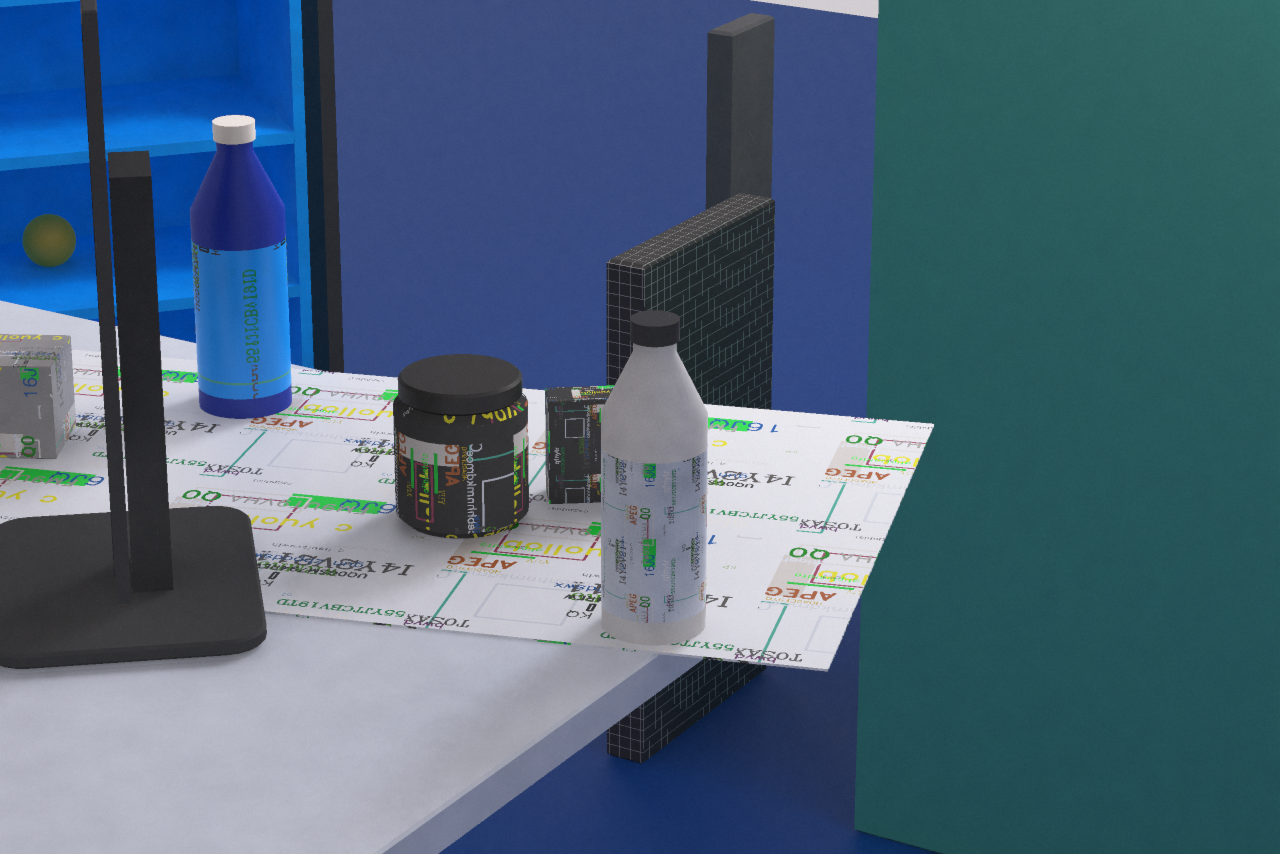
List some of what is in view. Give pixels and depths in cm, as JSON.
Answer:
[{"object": "jar", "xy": [461, 446], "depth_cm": 212.7}]

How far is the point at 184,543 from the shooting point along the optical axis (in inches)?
83.57

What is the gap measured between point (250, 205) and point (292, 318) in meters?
1.823

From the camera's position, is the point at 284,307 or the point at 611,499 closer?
the point at 611,499

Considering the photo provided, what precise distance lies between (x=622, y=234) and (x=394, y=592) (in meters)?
3.567

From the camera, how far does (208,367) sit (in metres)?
2.357

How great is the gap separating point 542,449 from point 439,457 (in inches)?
7.33

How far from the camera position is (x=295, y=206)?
4.038m

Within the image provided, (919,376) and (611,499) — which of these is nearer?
(611,499)

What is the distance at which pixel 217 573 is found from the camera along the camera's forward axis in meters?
2.078

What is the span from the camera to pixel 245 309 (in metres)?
2.333

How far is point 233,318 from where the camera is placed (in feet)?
7.659

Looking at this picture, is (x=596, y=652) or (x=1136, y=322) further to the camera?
(x=1136, y=322)

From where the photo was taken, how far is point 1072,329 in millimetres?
3267

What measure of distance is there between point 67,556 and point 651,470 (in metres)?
0.404

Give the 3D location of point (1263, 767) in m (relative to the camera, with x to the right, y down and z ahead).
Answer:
(0.630, 0.344, 3.310)

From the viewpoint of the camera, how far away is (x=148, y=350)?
1.995m

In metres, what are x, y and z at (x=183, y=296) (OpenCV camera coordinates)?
(-0.561, -0.160, 4.029)
